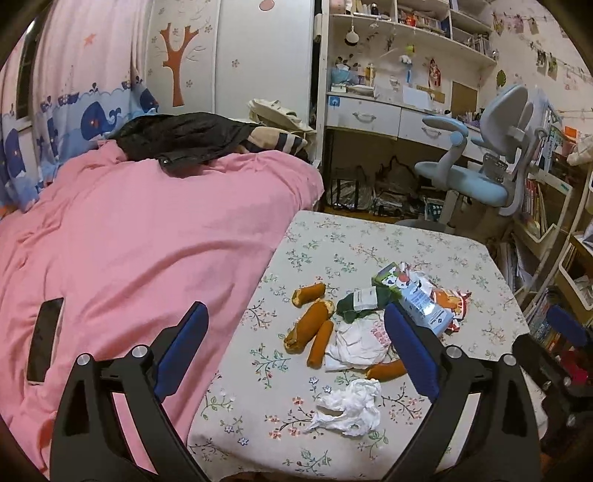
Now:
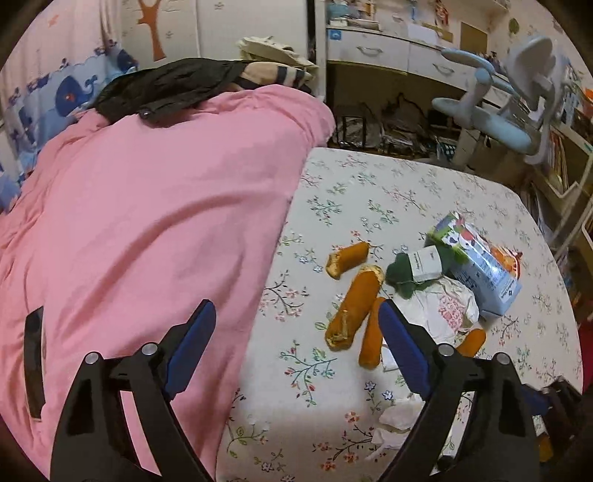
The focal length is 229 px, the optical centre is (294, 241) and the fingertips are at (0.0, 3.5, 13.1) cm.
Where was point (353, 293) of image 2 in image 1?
[307, 316]
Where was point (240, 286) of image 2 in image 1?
[229, 304]
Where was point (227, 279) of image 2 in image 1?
[220, 298]
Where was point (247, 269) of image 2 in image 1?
[235, 294]
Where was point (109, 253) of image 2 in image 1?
[131, 269]
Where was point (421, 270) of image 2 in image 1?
[360, 302]
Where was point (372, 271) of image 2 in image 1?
[322, 302]
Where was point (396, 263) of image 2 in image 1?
[345, 299]
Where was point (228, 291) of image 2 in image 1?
[220, 306]
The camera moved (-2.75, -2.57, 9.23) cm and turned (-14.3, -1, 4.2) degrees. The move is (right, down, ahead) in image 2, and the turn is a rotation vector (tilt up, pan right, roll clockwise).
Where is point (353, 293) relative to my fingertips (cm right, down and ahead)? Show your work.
In image 1: (307, 316)
Lens distortion: small
Corrected for the turn = (307, 316) rotated by (14.3, 1, -4.2) degrees = (313, 255)
Parallax in x = 313 − 353 = -40 px
Pixels from centre = 313 − 294 = 19 px
Depth = (focal length × move right − pixels from centre × move ahead) ÷ parallax = (229 × (-2.75) − 19 × 9.23) ÷ (-40) = (-629.75 − 175.37) ÷ (-40) = -805.12 ÷ (-40) = 20.1 cm
Right of the camera ≈ 5.4 cm
Down from the camera ≈ 4.8 cm
Offset = (right, down, depth) − fingertips = (5.4, 4.8, 20.1) − (0.0, 3.5, 13.1) = (5.4, 1.3, 7.0) cm
Between the fingers? no
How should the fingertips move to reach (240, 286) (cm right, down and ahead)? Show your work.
In image 1: (229, 304)
Lens distortion: too large to triangulate
Depth by eye ≈ 20.7 cm
Right of the camera ≈ -5.1 cm
Down from the camera ≈ 4.2 cm
Offset = (right, down, depth) − fingertips = (-5.1, 4.2, 20.7) − (0.0, 3.5, 13.1) = (-5.1, 0.7, 7.6) cm
Between the fingers? no
